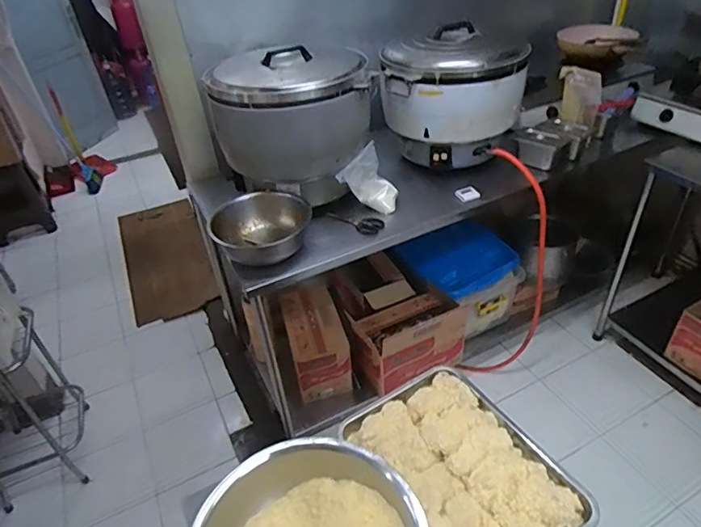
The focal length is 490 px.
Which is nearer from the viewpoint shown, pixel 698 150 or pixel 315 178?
pixel 315 178

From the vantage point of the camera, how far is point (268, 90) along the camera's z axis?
124.6cm

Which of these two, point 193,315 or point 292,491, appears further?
point 193,315

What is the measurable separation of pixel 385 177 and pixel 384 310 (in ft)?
1.669

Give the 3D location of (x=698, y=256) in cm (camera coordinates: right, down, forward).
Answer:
(147.8, -2.9, 208.7)

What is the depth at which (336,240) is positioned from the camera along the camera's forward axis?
4.511 ft

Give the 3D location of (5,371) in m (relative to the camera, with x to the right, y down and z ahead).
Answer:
(-0.984, 0.307, 1.402)

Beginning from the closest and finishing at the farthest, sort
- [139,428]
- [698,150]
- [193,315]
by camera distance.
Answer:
[698,150] → [139,428] → [193,315]

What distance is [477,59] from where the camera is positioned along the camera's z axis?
52.85 inches

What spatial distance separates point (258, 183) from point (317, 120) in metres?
0.254

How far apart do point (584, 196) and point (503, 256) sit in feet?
2.166

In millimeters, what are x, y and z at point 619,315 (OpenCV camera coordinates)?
(1076, 209, 1971)

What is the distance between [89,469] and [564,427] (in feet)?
5.641

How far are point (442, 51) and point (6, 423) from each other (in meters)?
2.047

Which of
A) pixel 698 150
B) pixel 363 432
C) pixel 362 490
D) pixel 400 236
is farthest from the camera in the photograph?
pixel 698 150

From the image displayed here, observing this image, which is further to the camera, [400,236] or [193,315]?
[193,315]

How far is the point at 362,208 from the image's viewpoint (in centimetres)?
146.9

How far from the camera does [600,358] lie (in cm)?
189.9

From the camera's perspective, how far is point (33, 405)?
1.885 metres

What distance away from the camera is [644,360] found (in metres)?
1.870

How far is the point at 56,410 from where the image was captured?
192.8 centimetres

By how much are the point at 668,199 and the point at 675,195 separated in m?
0.029

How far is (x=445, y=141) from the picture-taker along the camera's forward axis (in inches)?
58.08
